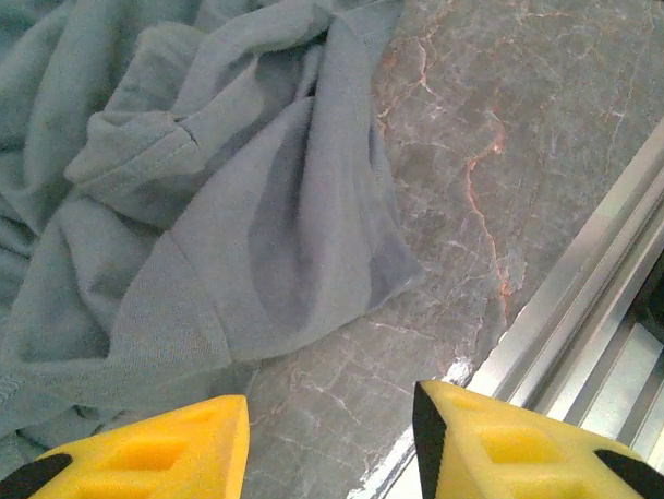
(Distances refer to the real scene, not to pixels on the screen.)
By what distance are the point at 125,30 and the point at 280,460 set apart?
8.59 inches

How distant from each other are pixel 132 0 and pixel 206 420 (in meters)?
0.222

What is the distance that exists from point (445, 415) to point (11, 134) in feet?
0.608

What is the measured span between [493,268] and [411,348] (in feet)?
0.236

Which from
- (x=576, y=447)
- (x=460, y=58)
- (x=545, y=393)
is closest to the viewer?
(x=576, y=447)

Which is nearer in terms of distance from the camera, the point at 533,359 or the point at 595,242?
the point at 533,359

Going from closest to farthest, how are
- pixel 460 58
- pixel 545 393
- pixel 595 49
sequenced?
1. pixel 545 393
2. pixel 460 58
3. pixel 595 49

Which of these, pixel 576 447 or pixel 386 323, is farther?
pixel 386 323

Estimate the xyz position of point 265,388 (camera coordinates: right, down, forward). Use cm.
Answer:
(-3.1, 6.5, 20.0)

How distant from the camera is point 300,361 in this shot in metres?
0.208

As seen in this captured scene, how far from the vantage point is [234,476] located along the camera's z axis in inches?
3.25

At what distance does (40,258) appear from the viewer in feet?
0.504

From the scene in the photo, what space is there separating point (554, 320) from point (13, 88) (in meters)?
0.289

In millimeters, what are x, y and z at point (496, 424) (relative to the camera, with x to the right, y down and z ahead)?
(27, 28, 70)

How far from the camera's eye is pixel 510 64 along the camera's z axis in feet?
1.015

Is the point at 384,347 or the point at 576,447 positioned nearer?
the point at 576,447

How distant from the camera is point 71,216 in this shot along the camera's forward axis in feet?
0.526

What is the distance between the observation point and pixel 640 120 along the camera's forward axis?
32.2cm

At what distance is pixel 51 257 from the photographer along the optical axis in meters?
0.154

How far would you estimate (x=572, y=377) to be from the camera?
238mm

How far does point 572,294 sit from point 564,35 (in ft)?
0.699

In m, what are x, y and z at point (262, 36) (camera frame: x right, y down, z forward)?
(-0.032, -0.098, 0.195)

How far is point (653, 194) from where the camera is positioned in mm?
300
